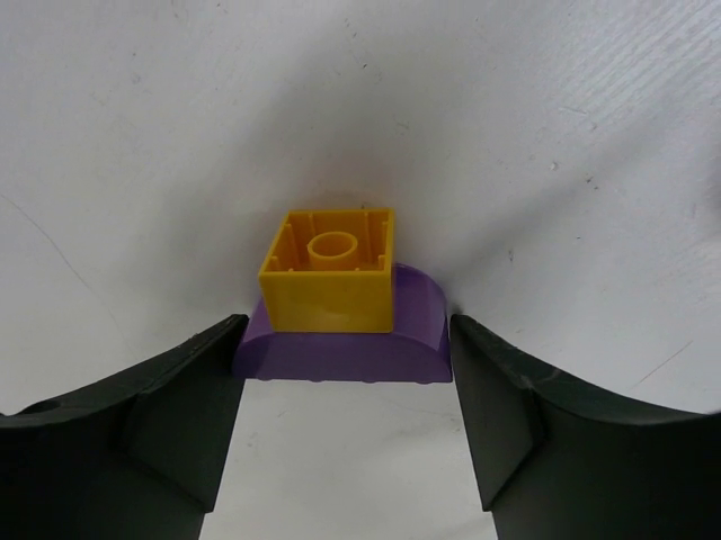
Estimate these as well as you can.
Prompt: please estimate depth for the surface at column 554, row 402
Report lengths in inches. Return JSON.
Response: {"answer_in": 2.9}

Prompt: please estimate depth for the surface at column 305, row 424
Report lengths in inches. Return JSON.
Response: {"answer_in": 7.6}

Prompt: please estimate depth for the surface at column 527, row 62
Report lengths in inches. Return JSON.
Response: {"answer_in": 3.9}

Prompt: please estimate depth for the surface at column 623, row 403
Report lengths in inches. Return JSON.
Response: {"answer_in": 2.9}

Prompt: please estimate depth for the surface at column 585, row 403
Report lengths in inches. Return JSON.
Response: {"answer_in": 2.9}

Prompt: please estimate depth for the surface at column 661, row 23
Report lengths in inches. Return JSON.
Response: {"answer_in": 3.7}

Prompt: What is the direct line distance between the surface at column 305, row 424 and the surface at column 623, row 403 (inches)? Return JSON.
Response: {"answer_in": 5.6}

